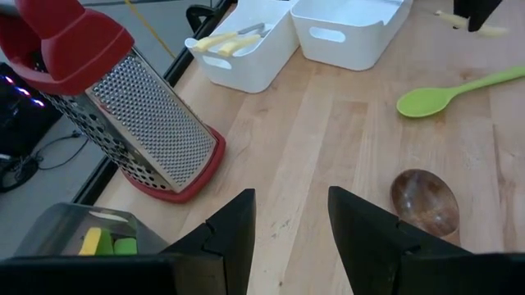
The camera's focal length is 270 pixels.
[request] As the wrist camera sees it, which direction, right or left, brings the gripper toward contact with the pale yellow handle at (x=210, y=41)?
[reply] left
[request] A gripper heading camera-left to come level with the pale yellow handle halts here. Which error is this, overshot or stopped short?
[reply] stopped short
